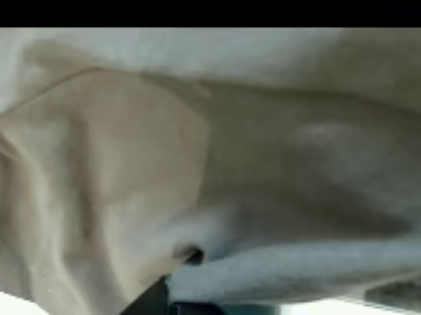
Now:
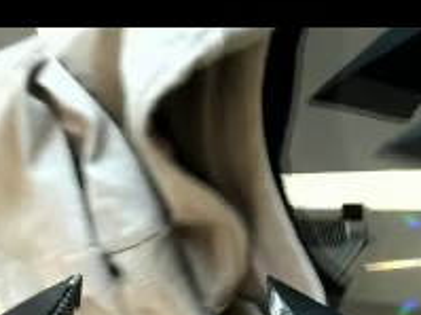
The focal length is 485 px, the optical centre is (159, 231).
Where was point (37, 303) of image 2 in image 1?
on the gripper
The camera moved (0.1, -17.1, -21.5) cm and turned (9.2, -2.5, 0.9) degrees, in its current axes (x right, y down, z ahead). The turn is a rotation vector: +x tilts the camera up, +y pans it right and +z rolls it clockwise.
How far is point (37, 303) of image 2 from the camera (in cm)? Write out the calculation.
Same point in image 1: it moves with the camera, so can't triangulate
Depth by eye ≈ 14.0 cm
